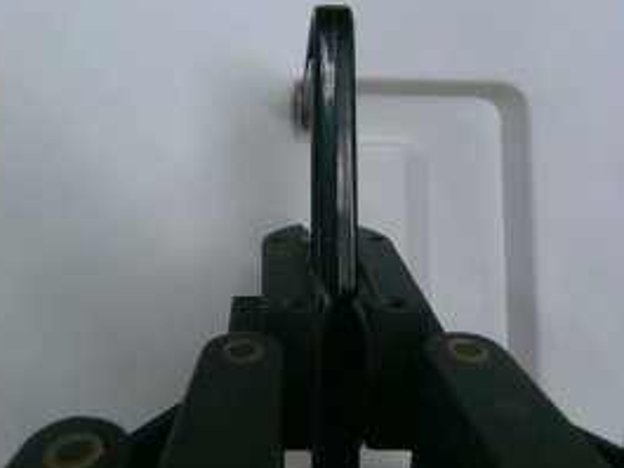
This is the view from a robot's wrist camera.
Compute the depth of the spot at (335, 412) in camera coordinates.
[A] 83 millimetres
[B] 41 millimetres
A
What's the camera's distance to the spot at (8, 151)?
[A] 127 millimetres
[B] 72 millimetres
A
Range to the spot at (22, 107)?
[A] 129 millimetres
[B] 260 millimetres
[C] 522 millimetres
A
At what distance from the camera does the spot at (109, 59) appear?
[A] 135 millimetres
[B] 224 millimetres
A
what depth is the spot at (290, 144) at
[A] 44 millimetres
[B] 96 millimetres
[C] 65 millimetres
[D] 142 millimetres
D
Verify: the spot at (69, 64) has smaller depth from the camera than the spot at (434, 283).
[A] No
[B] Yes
B
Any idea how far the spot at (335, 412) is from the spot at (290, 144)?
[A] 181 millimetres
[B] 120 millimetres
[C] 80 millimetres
C
